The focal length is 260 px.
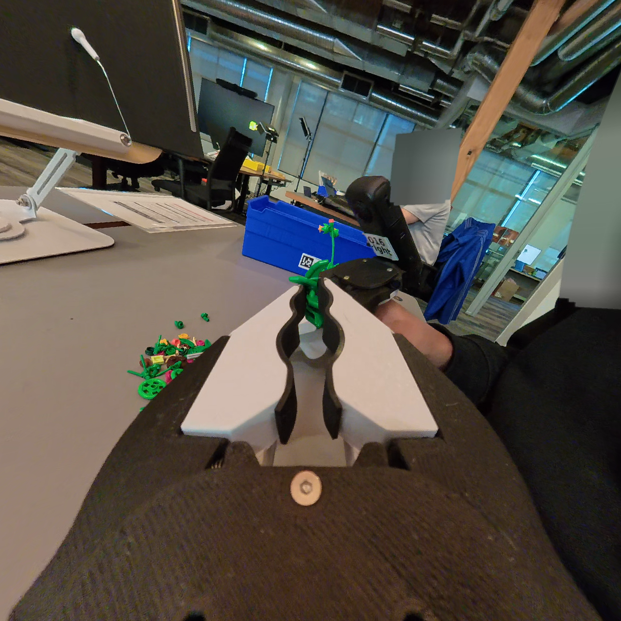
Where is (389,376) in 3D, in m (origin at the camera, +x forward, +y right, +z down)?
(0.079, 0.024, 0.020)

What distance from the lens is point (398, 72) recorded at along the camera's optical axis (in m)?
4.155

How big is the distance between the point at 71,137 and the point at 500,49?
177.34 inches

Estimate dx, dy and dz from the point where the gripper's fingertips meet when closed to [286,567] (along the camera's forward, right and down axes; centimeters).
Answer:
(-11.2, -0.4, 5.5)

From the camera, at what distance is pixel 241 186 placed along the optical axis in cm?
398.6

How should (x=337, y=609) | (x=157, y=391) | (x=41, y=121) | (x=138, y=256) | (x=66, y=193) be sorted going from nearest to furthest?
(x=337, y=609) → (x=157, y=391) → (x=41, y=121) → (x=138, y=256) → (x=66, y=193)

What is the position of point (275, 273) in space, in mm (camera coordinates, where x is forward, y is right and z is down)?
(499, -68, -71)

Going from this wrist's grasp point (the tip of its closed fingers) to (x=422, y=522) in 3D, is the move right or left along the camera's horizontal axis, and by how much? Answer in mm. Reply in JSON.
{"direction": "right", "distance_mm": 20}

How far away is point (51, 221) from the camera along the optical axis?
14.10 inches

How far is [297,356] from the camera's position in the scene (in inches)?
11.69

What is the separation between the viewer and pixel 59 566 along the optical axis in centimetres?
4.4

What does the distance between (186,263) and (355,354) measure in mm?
386

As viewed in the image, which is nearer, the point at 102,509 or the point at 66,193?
the point at 102,509

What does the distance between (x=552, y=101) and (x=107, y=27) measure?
14.220 feet

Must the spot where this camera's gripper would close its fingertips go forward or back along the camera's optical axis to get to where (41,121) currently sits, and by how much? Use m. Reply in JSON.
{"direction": "forward", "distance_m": 0.071}

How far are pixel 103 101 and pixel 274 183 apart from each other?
15.350 feet

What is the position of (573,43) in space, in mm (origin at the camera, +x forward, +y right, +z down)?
(2048, 2071, -2102)

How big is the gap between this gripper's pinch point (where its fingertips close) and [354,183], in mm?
129

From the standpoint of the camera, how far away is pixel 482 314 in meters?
3.940

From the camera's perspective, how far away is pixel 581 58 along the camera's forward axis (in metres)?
2.423

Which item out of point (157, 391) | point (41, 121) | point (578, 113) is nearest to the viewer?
point (157, 391)

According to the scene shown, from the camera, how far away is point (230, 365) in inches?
3.22

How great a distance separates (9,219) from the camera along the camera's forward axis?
313 millimetres

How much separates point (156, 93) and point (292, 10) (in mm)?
5285

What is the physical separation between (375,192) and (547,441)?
261 mm

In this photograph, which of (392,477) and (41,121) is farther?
(41,121)

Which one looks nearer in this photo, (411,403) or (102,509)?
(102,509)
